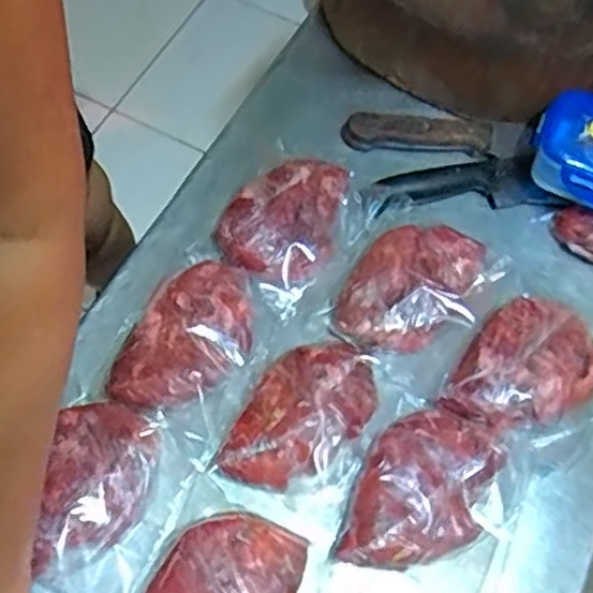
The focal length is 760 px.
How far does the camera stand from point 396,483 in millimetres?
529

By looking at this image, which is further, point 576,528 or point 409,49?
point 409,49

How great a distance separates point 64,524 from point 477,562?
0.943ft

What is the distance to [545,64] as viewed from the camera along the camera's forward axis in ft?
2.056

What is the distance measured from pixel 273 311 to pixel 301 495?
144 mm

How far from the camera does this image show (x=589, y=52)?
25.06 inches

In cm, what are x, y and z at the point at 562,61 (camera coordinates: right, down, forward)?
(22.1, -19.6, 64.0)

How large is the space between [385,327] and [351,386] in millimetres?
57

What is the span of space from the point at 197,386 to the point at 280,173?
0.198m

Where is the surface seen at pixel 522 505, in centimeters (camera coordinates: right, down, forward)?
(16.3, 15.1, 55.4)

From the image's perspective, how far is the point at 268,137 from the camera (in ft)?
2.269

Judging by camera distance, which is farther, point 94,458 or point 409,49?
point 409,49

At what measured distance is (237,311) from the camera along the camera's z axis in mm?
586

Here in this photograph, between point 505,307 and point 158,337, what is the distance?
0.275 meters

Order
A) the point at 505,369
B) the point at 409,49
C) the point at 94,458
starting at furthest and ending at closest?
the point at 409,49 > the point at 505,369 > the point at 94,458

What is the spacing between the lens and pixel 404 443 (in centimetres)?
54.5

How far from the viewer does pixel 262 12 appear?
1.631m

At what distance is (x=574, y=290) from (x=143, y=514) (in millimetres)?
409

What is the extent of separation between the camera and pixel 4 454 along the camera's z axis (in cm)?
38.1

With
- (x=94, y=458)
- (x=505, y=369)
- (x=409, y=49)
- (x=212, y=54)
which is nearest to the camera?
(x=94, y=458)

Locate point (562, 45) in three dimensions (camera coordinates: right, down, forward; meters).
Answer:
(0.218, -0.206, 0.631)

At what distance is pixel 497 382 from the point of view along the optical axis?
0.573 metres

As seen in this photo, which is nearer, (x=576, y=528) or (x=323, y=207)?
(x=576, y=528)
